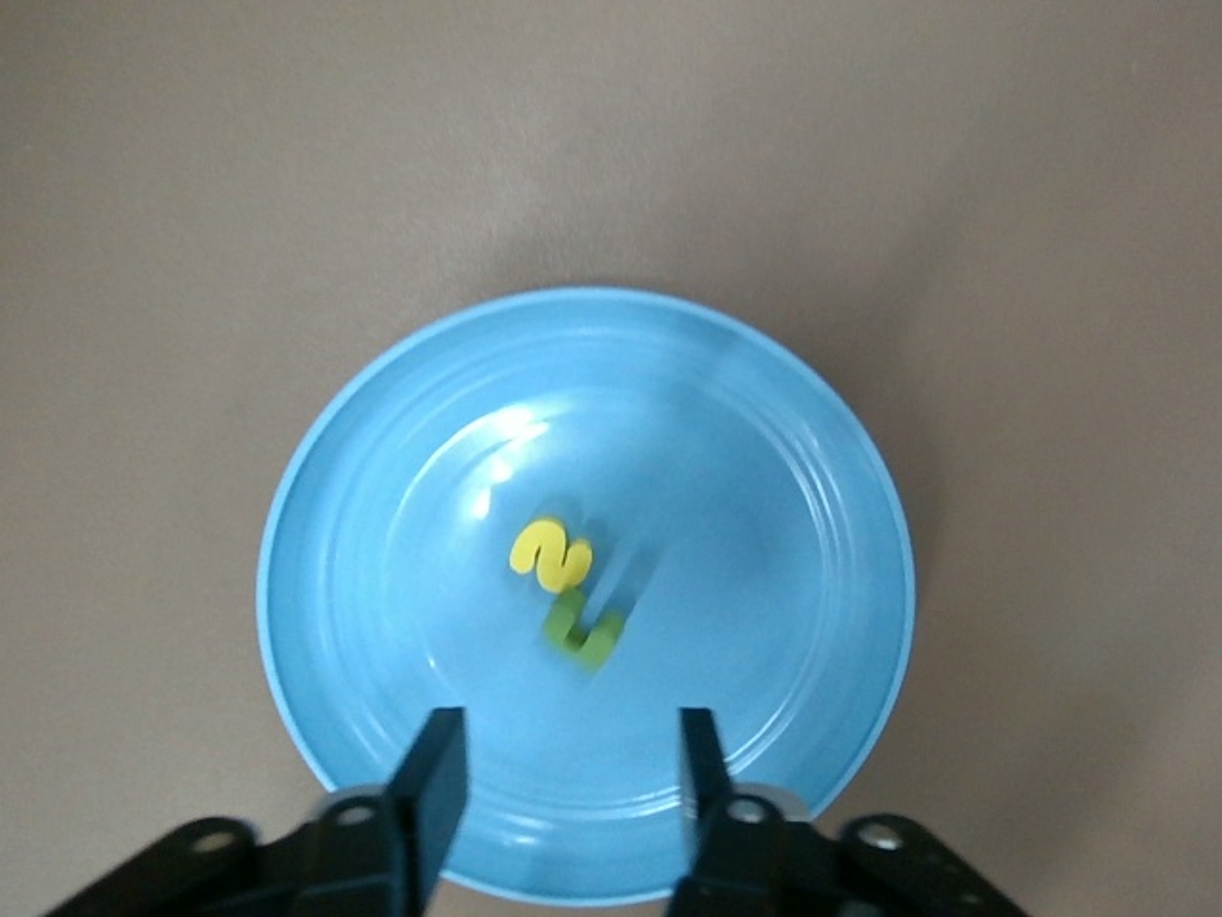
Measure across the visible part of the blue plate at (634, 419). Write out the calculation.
Real span ≈ 19.4 cm
Edges: (299, 744), (866, 436)
Span in the image = √((866 - 299)² + (744 - 436)²) = 645 px
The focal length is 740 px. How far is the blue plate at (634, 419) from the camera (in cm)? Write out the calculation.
Depth = focal length × real span / span in the image = 740 × 19.4 / 645 = 22.3 cm
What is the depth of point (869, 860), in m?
0.10
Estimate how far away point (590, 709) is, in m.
0.24
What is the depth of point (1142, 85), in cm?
22.1
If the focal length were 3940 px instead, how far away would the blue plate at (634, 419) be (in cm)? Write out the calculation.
Depth = focal length × real span / span in the image = 3940 × 19.4 / 645 = 118.5 cm
